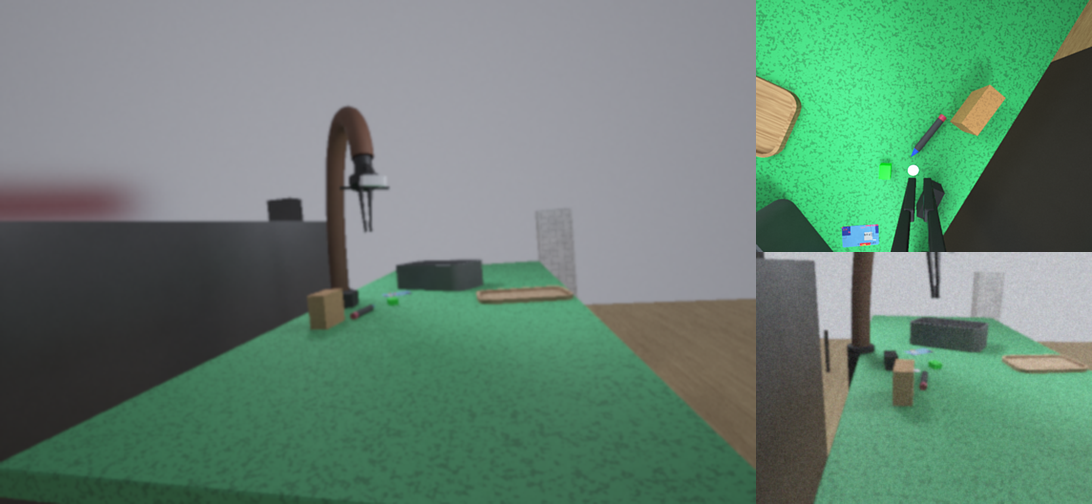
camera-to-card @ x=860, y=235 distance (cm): 31
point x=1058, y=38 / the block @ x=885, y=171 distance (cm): 53
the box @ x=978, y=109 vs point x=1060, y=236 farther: point x=1060, y=236
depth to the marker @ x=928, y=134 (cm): 29
